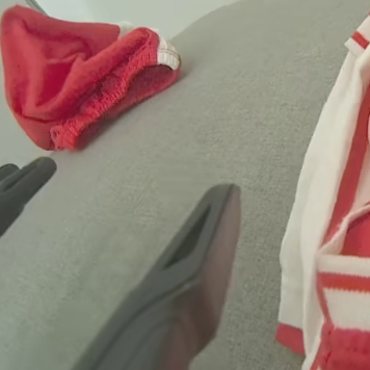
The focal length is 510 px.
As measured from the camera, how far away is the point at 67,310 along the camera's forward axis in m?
0.359

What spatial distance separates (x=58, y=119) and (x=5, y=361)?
233mm

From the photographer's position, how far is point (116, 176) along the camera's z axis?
434 millimetres

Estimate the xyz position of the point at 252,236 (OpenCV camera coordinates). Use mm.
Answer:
(34, 26, 269)

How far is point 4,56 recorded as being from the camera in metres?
0.550

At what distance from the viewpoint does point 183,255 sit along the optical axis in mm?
95

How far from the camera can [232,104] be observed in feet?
1.265

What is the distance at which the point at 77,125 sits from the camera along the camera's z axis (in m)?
0.520

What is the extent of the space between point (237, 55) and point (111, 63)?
0.383ft

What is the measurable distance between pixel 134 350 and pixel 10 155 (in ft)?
3.748

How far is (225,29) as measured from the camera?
0.550 metres

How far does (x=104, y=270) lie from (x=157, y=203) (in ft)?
0.173

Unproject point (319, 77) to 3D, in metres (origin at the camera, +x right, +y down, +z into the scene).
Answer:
(0.086, -0.073, 0.331)

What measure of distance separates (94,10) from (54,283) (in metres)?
0.915

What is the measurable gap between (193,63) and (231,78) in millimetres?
100

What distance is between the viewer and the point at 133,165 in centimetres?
42.4

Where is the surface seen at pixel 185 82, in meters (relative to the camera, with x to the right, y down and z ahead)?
(0.002, -0.093, 0.483)

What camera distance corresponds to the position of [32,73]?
53.4 cm
